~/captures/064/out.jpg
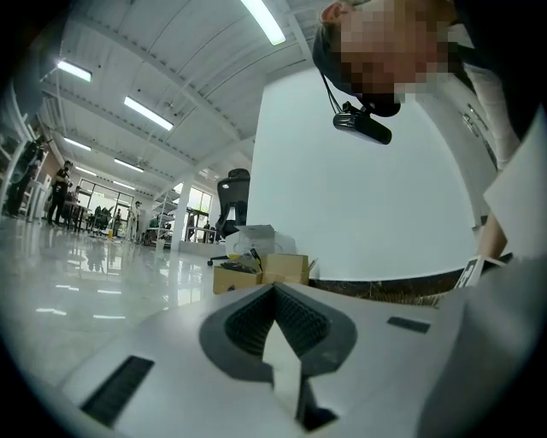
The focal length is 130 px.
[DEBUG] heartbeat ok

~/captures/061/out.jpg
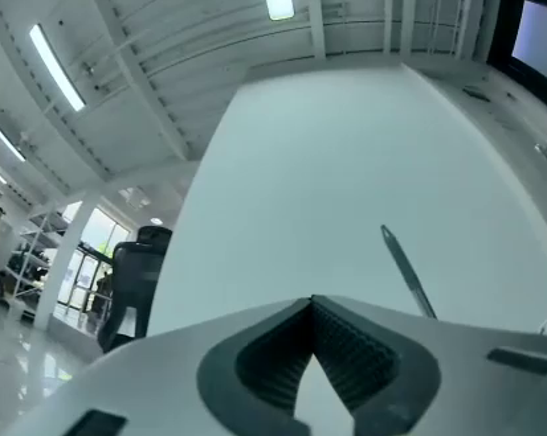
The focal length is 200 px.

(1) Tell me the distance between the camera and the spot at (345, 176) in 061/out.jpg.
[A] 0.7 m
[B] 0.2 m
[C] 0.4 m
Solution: A
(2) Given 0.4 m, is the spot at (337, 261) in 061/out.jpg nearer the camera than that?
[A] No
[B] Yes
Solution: A
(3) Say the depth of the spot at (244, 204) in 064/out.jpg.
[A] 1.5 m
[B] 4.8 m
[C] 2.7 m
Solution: A
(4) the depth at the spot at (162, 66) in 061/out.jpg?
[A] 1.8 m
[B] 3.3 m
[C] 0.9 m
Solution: A
